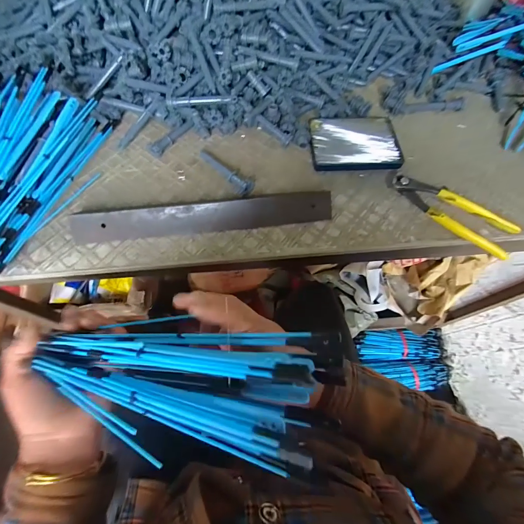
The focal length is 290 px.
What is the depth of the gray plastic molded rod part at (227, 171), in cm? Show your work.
Edges: (200, 154), (253, 189)
Actual span across the line of sight ≈ 8.7 cm
Span in the image = √((253 − 200)² + (189 − 154)²) = 64 px
Distance from the camera = focal length × actual span ÷ span in the image = 290 × 8.7 ÷ 64 = 39.4 cm
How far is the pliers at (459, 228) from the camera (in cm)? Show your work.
Edges: (400, 175), (507, 233)
Actual span across the line of sight ≈ 16.2 cm
Span in the image = √((507 − 400)² + (233 − 175)²) = 122 px
Distance from the camera = focal length × actual span ÷ span in the image = 290 × 16.2 ÷ 122 = 38.5 cm
